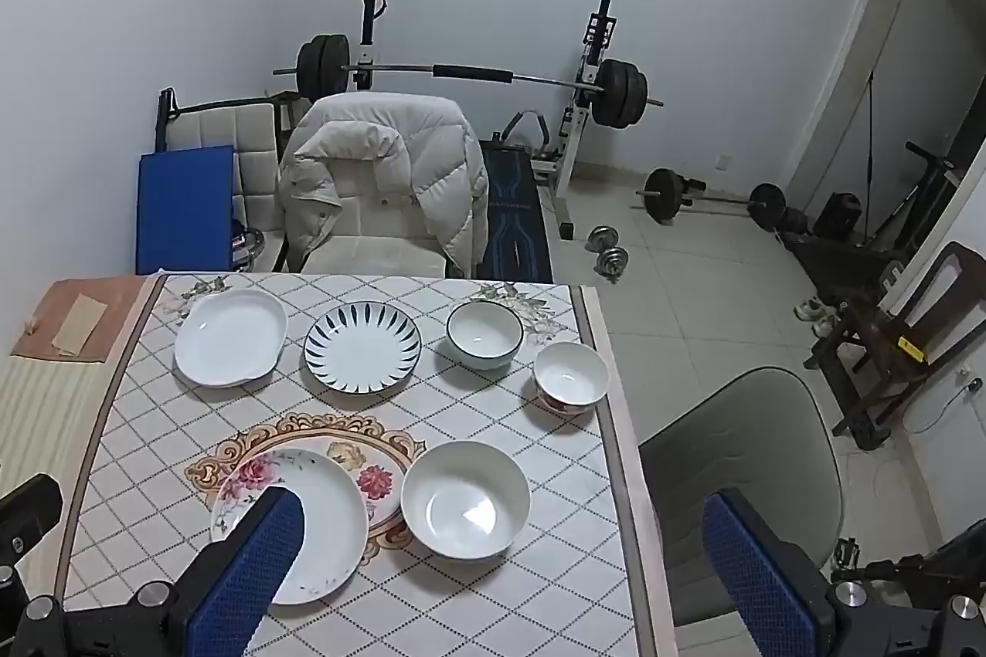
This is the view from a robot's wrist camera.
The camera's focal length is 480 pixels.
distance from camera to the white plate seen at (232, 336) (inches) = 27.6
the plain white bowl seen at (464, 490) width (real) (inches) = 6.2
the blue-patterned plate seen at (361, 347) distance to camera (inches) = 28.6
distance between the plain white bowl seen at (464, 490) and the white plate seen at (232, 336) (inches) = 18.0
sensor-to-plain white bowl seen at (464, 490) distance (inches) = 23.9
